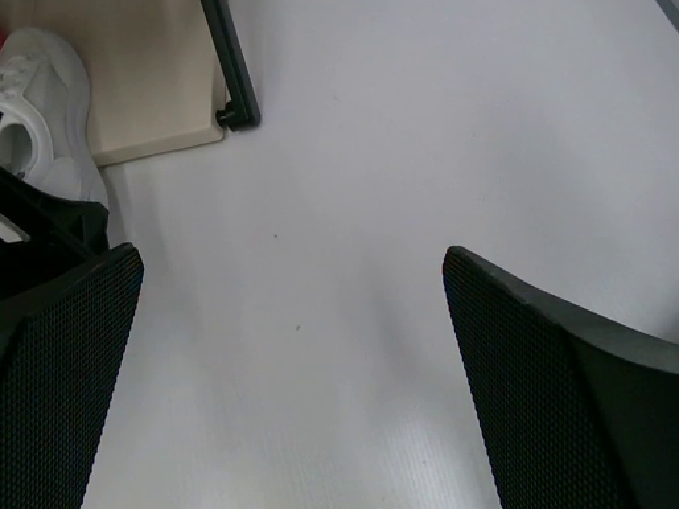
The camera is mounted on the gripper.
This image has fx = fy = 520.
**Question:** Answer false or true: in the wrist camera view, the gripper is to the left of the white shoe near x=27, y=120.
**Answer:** False

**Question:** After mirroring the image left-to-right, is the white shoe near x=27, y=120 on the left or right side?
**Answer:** Right

